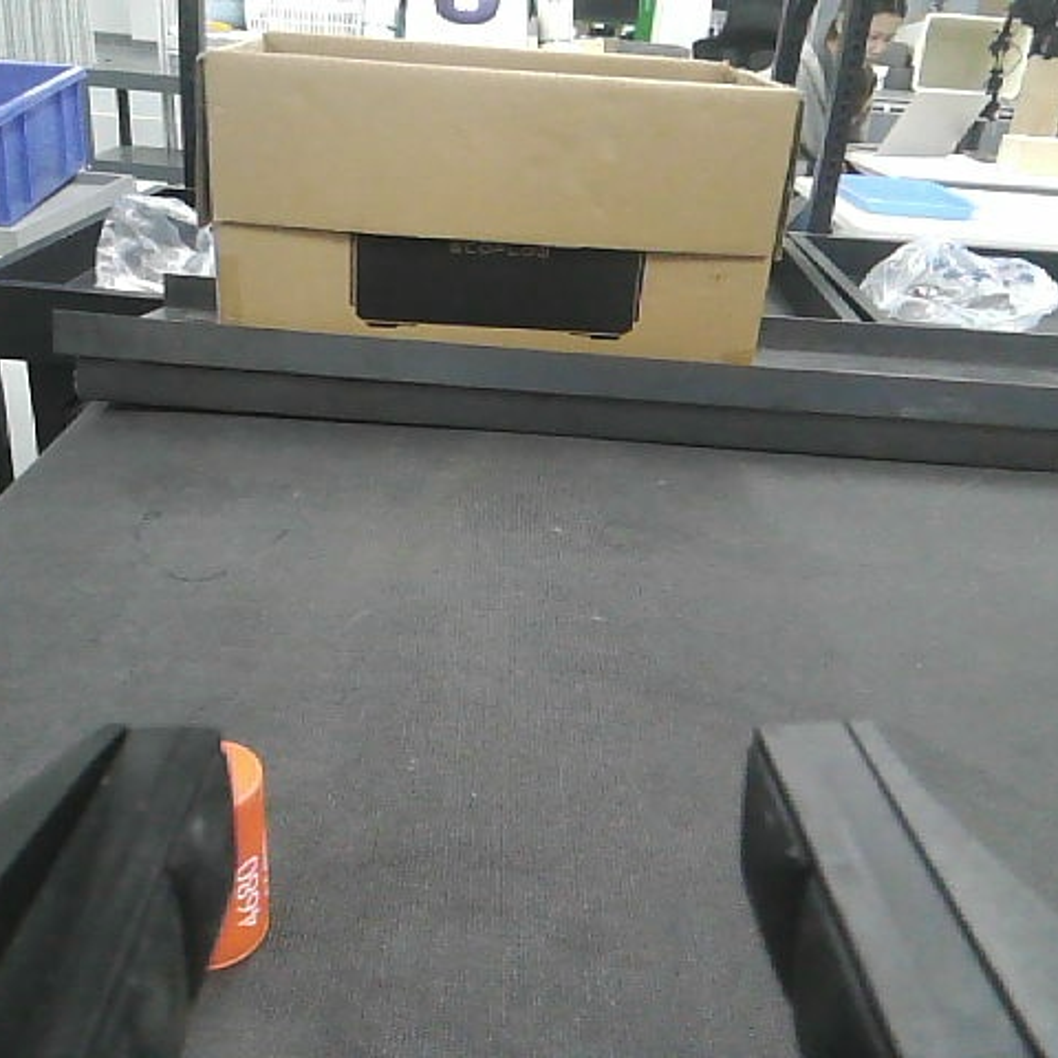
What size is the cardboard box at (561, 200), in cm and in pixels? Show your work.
Physical size ≈ 45.5 cm
Opposite edges: (212, 174), (782, 217)
Size in the image = √((782 - 212)² + (217 - 174)²) = 572 px
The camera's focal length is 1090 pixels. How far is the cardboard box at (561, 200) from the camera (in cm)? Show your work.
Distance from the camera = focal length · physical size / size in the image = 1090 · 45.5 / 572 = 86.7 cm
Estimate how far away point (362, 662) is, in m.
0.632
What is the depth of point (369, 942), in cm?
45.6
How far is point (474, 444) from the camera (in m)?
0.914
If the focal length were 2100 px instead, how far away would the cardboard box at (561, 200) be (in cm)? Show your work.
Distance from the camera = focal length · physical size / size in the image = 2100 · 45.5 / 572 = 167.0 cm
